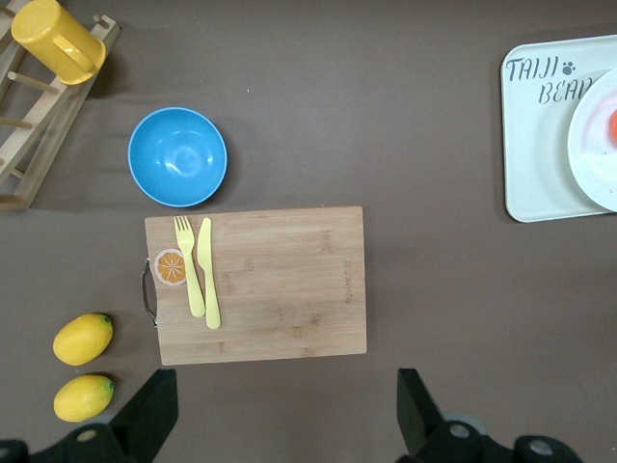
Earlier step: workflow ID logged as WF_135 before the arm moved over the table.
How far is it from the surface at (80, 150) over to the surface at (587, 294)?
around 836 mm
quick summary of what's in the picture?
A top-down view of a grey table with a wooden cutting board holding a fork, a knife and a citrus slice, plus a blue bowl, two lemons, a yellow mug on a wooden rack, a white tray with a plate, and black gripper parts at the bottom edge.
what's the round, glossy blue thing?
It's a bowl.
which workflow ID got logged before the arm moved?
The logged workflow ID was WF_135.
